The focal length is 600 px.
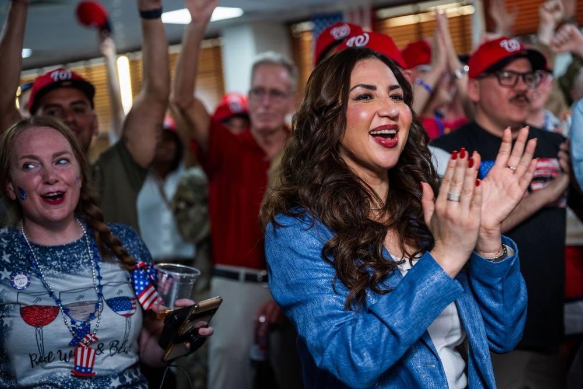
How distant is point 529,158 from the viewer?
1.40 m

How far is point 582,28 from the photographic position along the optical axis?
566 cm

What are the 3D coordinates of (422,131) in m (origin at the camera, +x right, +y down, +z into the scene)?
(0.39, -0.18, 1.77)

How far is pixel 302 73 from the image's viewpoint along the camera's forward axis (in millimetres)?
8242

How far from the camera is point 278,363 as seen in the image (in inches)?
112

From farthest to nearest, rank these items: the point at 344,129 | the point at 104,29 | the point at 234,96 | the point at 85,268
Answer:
1. the point at 234,96
2. the point at 104,29
3. the point at 85,268
4. the point at 344,129

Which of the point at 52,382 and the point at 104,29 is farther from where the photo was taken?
the point at 104,29

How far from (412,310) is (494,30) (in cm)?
603

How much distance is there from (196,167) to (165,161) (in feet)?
0.91

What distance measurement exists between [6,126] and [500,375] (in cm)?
211

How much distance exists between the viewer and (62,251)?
1852 mm

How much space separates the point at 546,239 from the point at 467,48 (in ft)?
17.0

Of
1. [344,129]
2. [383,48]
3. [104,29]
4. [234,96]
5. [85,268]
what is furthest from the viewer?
[234,96]

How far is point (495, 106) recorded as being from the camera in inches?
97.7

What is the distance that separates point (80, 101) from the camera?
2.60 meters

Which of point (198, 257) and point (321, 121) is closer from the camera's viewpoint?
point (321, 121)

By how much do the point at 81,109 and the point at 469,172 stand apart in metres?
1.91

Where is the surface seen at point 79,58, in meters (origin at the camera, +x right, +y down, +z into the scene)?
(-3.48, -2.23, 9.90)

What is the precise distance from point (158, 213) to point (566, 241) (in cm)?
250

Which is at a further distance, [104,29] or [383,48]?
[104,29]

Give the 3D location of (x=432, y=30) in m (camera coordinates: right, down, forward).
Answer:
(1.66, -1.93, 7.10)

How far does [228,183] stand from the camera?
9.78 ft

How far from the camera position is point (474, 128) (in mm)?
2490
